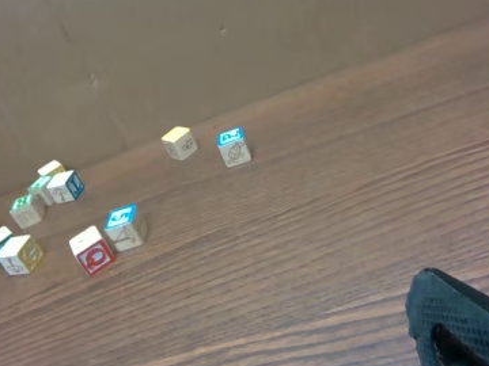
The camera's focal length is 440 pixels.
The distance from the gripper fingertips to the white cube at column 235, row 152 is what (inches)? Tell me briefly.
Straight-line range from the fingertips to the white cube at column 235, row 152: 15.5 in.

